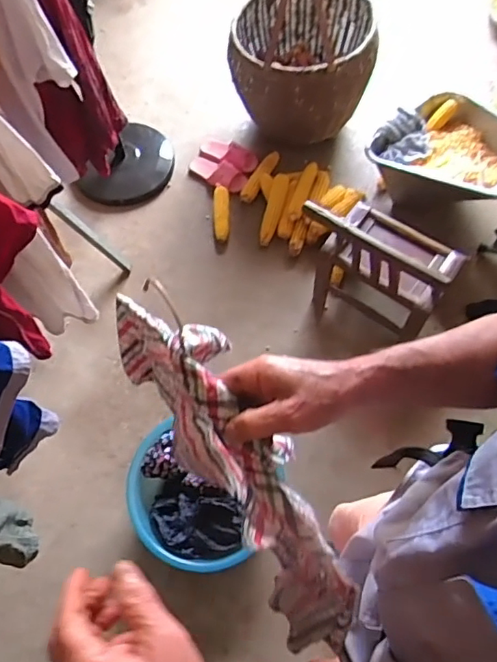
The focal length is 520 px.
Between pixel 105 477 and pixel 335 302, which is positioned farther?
pixel 335 302

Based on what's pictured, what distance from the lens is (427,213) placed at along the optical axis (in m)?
1.712

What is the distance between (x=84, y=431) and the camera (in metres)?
1.551

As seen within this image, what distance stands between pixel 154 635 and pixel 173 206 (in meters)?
1.660

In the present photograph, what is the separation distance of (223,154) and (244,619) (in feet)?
4.996

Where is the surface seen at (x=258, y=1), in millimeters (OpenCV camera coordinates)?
(35, -1179, 1867)

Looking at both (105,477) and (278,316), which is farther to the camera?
(278,316)

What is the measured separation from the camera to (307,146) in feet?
6.174

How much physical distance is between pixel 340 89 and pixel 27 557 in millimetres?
1516

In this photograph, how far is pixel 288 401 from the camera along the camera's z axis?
42.0 centimetres

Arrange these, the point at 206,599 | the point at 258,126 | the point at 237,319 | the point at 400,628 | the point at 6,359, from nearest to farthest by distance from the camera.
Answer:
1. the point at 400,628
2. the point at 6,359
3. the point at 206,599
4. the point at 237,319
5. the point at 258,126

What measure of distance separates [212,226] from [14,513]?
1231 millimetres

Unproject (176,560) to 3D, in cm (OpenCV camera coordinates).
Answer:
(-17.2, 54.6, 124.3)

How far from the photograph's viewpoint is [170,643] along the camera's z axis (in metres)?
0.331

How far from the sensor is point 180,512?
1308 millimetres

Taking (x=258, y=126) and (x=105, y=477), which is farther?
(x=258, y=126)

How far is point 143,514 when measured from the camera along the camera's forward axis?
4.281 feet

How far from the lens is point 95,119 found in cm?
100.5

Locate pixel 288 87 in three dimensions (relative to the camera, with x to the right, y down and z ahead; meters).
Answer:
(0.124, -0.755, 1.621)

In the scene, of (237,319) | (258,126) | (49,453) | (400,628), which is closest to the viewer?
(400,628)

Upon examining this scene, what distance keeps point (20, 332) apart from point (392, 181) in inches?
50.63

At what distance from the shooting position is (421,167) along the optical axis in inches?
64.65

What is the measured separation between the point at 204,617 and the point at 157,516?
27.6cm
